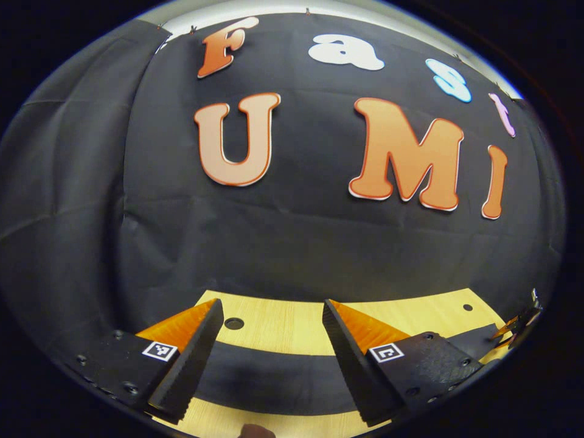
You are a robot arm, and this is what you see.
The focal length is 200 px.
- depth at the surface at [325, 157] (m): 0.463
- distance from camera to the surface at [139, 211] (m): 0.496
- depth of the surface at [279, 200] (m): 0.498
